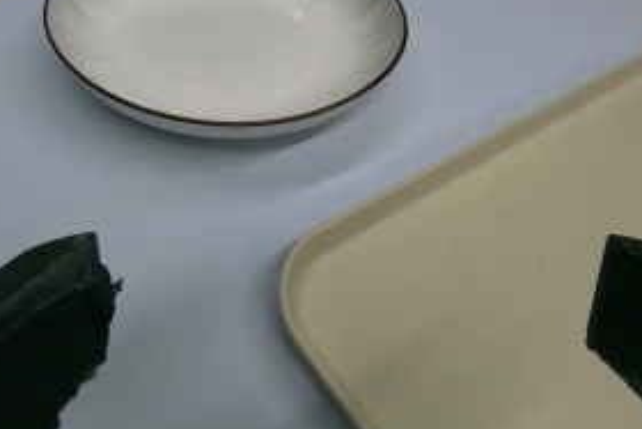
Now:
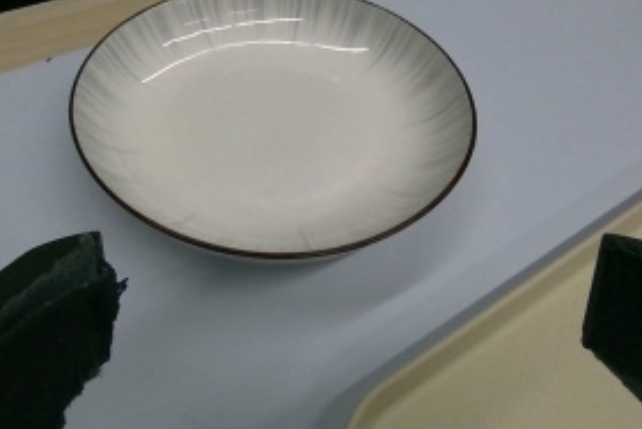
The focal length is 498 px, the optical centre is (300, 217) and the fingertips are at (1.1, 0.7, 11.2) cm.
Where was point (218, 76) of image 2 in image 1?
[181, 2]
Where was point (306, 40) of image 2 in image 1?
out of view
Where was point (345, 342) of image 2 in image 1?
[290, 208]
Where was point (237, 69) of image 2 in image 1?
out of view
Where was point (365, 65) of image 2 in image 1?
out of view
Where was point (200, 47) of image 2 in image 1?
out of view
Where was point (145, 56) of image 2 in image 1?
out of view
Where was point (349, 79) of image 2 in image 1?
[301, 6]
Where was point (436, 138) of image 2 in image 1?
[375, 50]
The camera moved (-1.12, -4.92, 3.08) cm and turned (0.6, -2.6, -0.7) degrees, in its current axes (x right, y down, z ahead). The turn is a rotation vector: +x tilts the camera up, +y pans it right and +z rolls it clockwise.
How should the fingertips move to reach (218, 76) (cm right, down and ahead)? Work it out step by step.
In image 1: (181, 2)
Lens distortion: small
With the camera's turn undone = (181, 2) rotated by (-0.6, 2.6, 0.7) degrees = (208, 9)
Disparity in y = 9 - 76 = -67 px
Pixels from centre = 9 - 217 = -208 px
Depth = (focal length * move down - pixels from centre * move ahead) / disparity = (498 * (-4.92) - (-208) * 3.08) / (-67) = (-2450.16 - (-640.64)) / (-67) = -1809.52 / (-67) = 27.0 cm
Right of the camera = (x - centre x) * depth / focal length = (218 - 300) * 27.0 / 498 = -4.4 cm
Down from the camera = (y - centre y) * depth / focal length = (76 - 217) * 27.0 / 498 = -7.6 cm
From the fingertips = (right, down, depth) - fingertips = (-4.4, -7.6, 27.0) - (1.1, 0.7, 11.2) = (-5.5, -8.3, 15.8) cm
Between the fingers? no
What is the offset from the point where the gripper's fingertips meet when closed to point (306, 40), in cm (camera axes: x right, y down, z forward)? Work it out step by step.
In image 1: out of view, so can't triangulate
Estimated depth: about 28.3 cm
Right of the camera = (x - centre x) * depth / focal length = (306 - 300) * 28.3 / 498 = 0.3 cm
Down from the camera = (y - centre y) * depth / focal length = (40 - 217) * 28.3 / 498 = -10.1 cm
From the fingertips = (right, down, depth) - fingertips = (0.3, -10.1, 28.3) - (1.1, 0.7, 11.2) = (-0.8, -10.8, 17.1) cm
Between the fingers? no
